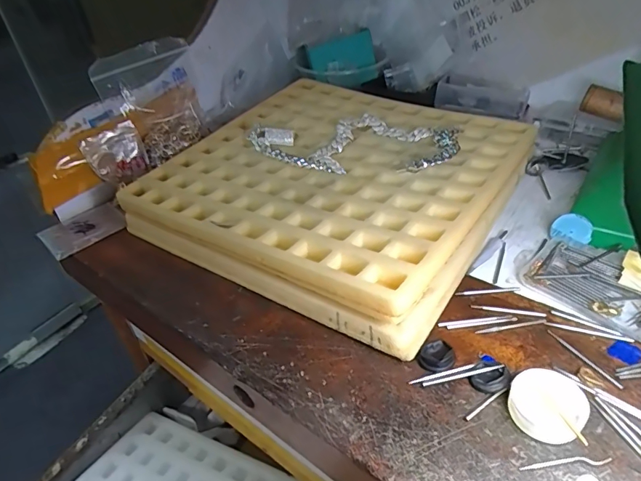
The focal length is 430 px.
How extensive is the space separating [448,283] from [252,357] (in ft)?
0.412

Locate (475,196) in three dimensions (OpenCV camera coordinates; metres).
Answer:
(0.105, -0.030, 0.293)

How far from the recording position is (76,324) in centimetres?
156.6

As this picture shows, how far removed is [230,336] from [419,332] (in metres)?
0.112

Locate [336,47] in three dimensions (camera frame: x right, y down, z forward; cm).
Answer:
(1.8, -21.1, 47.3)

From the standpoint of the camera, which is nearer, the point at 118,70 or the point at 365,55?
the point at 118,70

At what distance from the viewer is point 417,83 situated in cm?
48.6

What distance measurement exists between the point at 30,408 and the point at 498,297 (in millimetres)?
1571

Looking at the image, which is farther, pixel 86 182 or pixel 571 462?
pixel 86 182

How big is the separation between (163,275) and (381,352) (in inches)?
6.80

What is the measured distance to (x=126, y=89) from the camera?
15.02 inches

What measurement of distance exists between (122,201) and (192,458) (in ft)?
0.809

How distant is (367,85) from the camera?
0.499 meters

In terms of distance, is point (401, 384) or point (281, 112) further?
point (281, 112)

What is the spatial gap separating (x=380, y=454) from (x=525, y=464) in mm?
63

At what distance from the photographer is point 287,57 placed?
0.512m

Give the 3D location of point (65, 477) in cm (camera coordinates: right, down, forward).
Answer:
(-23.7, 22.1, 40.3)

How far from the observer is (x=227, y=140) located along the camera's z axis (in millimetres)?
402

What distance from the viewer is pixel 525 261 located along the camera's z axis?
0.294 m

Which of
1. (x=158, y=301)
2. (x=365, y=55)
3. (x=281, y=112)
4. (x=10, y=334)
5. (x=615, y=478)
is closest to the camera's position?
(x=615, y=478)

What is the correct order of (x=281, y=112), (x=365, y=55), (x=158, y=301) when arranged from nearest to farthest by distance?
(x=158, y=301) < (x=281, y=112) < (x=365, y=55)

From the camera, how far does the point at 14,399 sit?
4.479 ft

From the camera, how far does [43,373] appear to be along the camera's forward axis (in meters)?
1.429
